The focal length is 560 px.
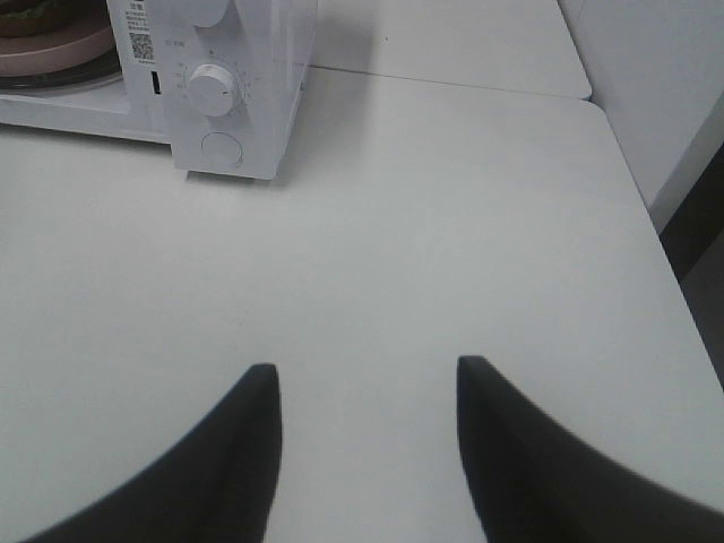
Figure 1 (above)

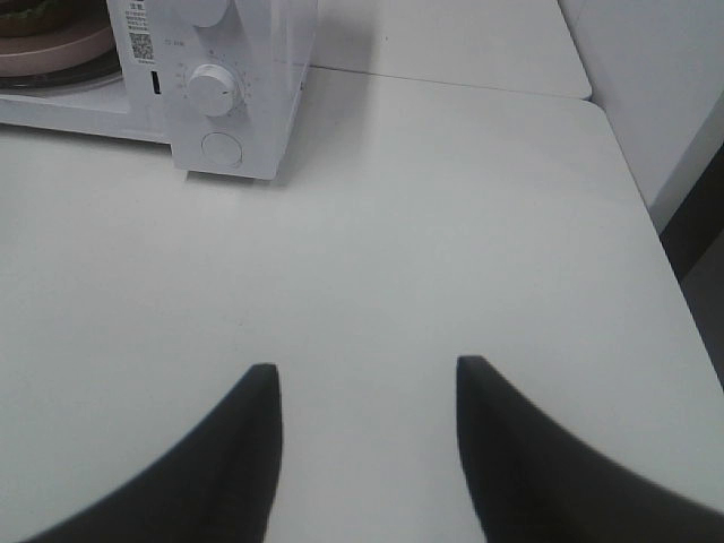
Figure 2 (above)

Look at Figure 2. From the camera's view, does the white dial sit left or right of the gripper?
left

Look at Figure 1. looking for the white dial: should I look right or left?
left

